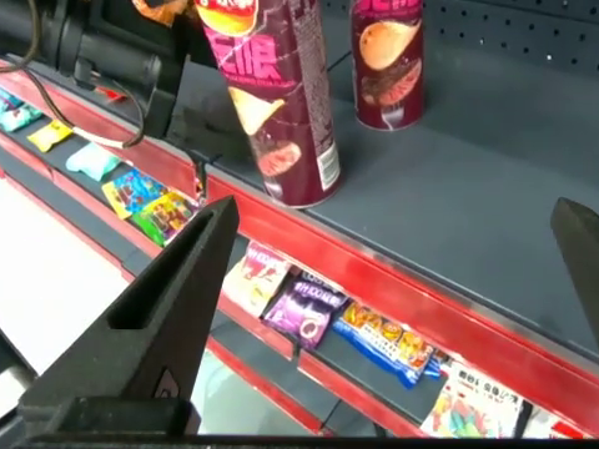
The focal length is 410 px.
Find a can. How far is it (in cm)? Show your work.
Pixel: (381, 100)
Opposite edges: (354, 65), (422, 64)
Size in pixels = sqrt((422 - 354)**2 + (65 - 64)**2) = 68 px
Actual size ~ 5.7 cm
Distance from the camera = focal length * actual size / size in pixels = 410 * 5.7 / 68 = 34.4 cm
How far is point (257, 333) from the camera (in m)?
0.76
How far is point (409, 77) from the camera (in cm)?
34.5
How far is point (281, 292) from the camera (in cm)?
76.3
